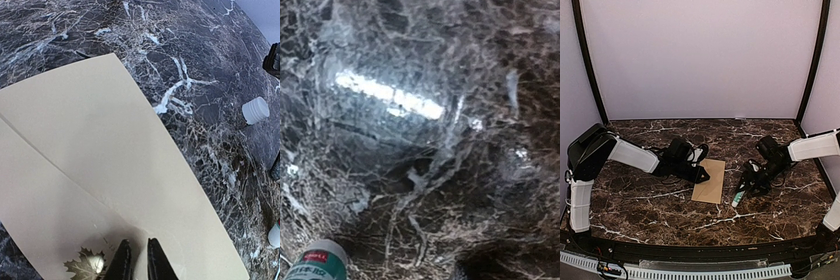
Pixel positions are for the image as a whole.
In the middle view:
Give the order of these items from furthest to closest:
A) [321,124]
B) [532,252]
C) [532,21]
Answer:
[321,124]
[532,252]
[532,21]

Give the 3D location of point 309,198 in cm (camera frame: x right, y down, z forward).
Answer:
(-4.8, 2.6, 13.1)

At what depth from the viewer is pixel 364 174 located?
105mm

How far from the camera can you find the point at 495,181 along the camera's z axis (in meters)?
0.08

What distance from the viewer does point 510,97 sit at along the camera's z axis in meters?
0.07

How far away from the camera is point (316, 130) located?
0.354 ft

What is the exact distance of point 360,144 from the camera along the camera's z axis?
0.10 meters

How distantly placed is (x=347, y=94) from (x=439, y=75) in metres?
0.03

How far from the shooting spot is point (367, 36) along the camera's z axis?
0.08 meters

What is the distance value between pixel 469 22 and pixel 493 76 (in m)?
0.01

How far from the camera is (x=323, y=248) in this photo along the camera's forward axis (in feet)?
0.41

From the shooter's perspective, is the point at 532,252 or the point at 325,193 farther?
the point at 325,193

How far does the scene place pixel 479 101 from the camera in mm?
73

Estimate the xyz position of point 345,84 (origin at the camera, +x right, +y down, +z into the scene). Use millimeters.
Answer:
(-22, -17, 91)

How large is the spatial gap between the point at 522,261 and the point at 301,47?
0.314 ft

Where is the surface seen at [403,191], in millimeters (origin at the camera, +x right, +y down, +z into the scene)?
(-5, 16, 100)

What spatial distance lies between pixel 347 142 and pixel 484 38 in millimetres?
57

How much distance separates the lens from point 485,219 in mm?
88

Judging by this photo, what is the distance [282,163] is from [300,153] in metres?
0.02

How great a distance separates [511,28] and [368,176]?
0.219 feet

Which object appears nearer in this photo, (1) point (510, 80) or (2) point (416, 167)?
(1) point (510, 80)

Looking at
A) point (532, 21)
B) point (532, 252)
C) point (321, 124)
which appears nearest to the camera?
point (532, 21)

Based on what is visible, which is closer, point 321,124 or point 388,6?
point 388,6
